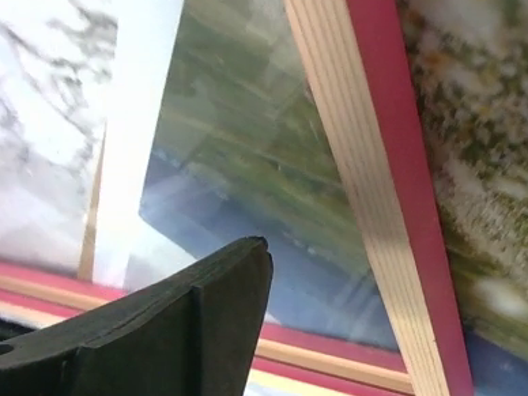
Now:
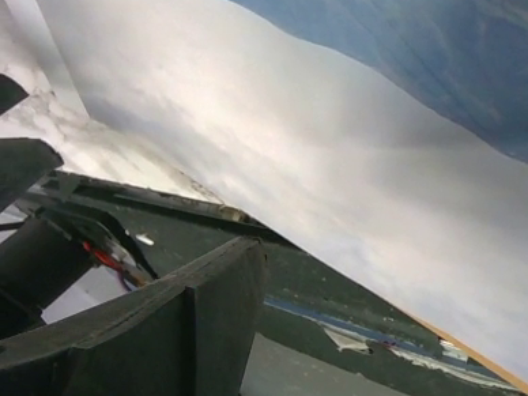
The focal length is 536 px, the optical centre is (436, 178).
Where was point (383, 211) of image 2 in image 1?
out of view
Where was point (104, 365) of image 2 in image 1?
on the gripper
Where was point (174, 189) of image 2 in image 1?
hidden
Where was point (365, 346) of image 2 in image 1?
out of view
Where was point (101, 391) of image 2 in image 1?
on the gripper
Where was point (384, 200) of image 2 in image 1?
out of view
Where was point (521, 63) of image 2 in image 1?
out of view
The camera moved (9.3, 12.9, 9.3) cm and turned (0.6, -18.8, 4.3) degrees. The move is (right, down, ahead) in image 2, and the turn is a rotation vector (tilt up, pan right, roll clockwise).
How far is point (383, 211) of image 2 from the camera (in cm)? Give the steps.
Same point in image 1: out of view, so can't triangulate
Estimated depth ≈ 18.6 cm
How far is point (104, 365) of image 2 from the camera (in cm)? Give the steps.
Same point in image 1: it moves with the camera, so can't triangulate
Estimated depth ≈ 7.6 cm
